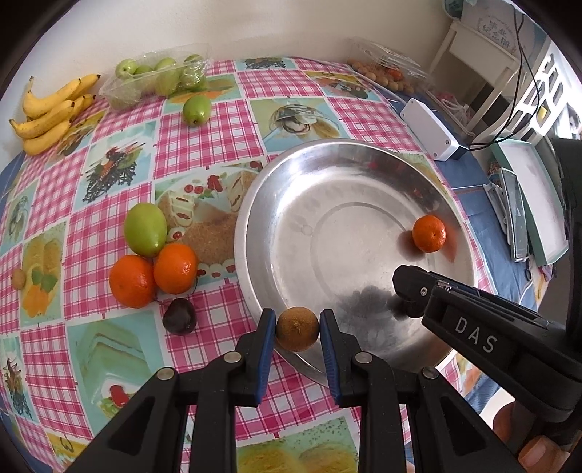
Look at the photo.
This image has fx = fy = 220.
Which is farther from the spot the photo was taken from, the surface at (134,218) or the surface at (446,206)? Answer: surface at (446,206)
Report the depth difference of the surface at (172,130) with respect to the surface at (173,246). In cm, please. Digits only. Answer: 7.5
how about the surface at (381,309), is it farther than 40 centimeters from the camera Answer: No.
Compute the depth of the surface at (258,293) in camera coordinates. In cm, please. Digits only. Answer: 14.2
